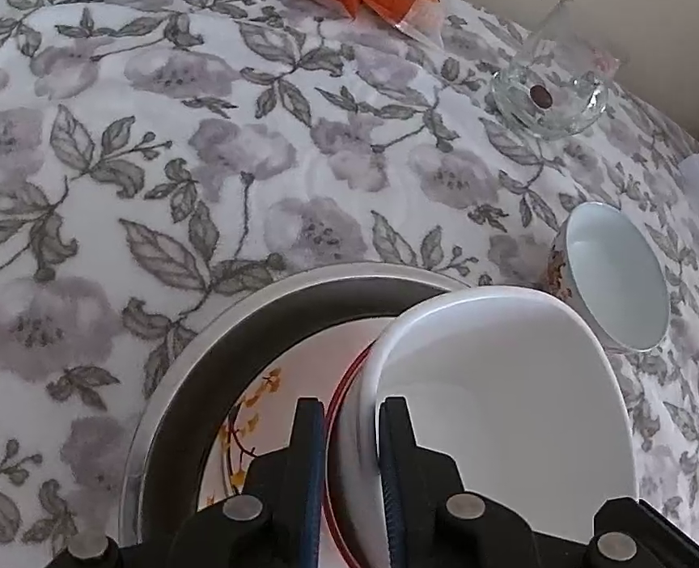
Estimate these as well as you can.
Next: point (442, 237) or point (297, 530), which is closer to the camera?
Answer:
point (297, 530)
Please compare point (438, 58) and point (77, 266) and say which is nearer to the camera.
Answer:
point (77, 266)
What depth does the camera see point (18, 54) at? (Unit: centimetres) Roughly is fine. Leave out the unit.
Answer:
27
